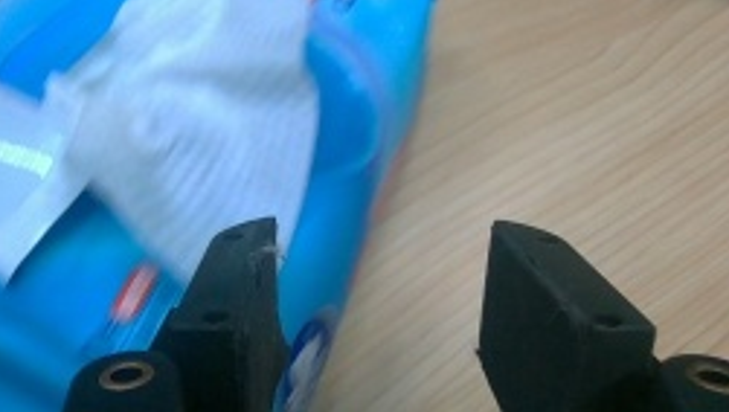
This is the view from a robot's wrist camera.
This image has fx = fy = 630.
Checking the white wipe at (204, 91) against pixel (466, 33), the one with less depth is the white wipe at (204, 91).
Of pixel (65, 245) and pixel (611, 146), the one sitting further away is pixel (611, 146).
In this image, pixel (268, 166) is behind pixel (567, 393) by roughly 2.9 inches.
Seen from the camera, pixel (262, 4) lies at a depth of 6.8 inches.
